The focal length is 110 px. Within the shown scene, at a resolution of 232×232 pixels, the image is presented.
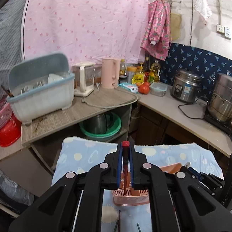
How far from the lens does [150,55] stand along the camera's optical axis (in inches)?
42.11

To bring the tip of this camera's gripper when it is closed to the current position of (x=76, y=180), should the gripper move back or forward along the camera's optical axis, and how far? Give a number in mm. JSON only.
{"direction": "back", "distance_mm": 66}

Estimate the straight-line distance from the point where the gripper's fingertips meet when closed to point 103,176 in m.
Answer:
0.063

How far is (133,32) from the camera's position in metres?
0.903

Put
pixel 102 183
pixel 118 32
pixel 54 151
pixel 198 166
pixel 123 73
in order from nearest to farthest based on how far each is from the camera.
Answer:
pixel 102 183
pixel 198 166
pixel 54 151
pixel 118 32
pixel 123 73

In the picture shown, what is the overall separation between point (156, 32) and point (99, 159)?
114.9 cm

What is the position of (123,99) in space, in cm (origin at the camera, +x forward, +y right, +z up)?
(73.2, 4.7, 11.0)

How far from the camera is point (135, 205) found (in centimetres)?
26.3

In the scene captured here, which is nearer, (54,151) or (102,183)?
(102,183)

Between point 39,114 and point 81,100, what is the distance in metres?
0.288

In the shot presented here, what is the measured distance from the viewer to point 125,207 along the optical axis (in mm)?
261

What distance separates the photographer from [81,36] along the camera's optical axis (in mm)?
629

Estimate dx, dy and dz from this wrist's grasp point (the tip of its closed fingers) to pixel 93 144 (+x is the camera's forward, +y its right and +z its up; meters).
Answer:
(0.334, -0.110, -0.089)

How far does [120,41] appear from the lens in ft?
2.861

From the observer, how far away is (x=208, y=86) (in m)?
0.780

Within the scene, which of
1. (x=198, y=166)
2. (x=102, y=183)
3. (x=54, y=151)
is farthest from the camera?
(x=54, y=151)

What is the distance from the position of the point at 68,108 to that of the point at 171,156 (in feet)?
1.995

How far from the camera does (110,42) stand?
810mm

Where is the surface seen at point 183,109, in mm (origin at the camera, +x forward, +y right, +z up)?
(722, 514, 49)

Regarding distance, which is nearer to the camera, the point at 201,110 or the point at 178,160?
the point at 178,160

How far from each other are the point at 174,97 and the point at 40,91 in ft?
3.306

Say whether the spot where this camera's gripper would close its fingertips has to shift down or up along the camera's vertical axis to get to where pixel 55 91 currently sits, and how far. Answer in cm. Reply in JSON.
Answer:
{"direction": "up", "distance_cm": 15.7}

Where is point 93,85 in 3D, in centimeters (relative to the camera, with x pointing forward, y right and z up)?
(80.6, -17.5, 23.4)

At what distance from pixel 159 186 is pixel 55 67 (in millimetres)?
768

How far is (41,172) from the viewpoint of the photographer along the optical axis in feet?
1.857

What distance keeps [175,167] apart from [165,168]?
4.0cm

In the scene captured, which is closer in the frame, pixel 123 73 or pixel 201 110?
pixel 201 110
